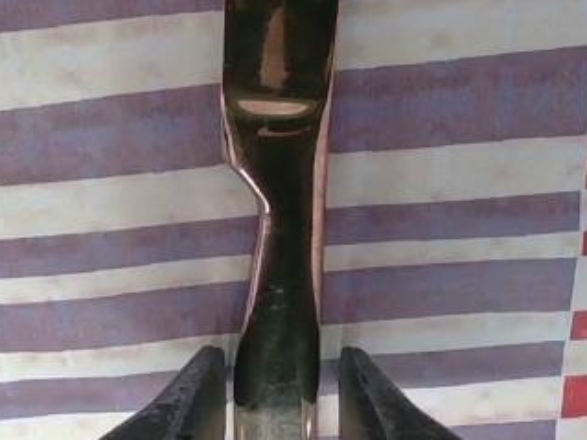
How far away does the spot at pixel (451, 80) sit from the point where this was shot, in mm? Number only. 130
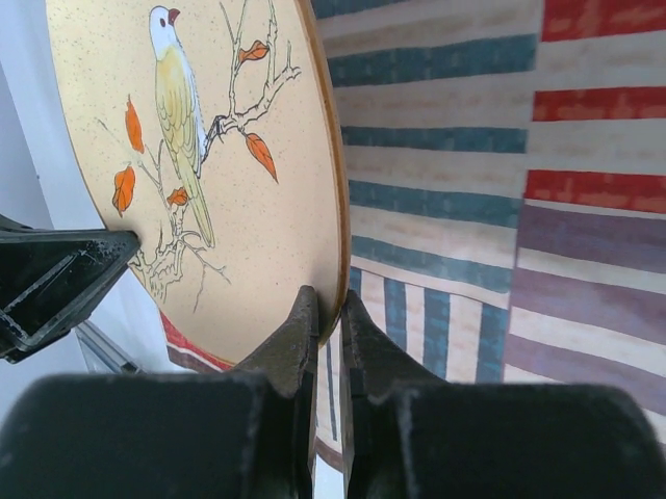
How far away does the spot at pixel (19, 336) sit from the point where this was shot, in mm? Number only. 221
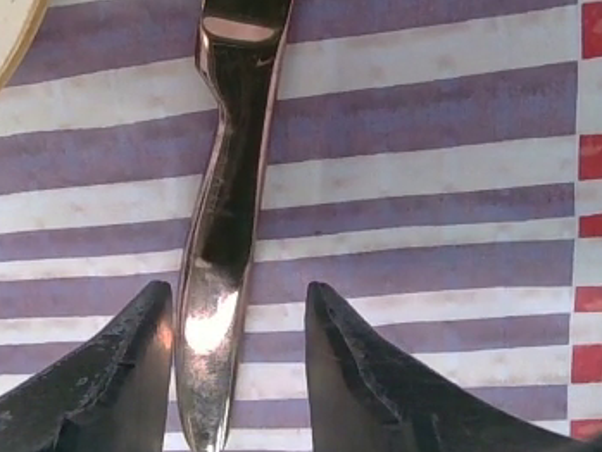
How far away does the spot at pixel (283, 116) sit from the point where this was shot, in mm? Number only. 154
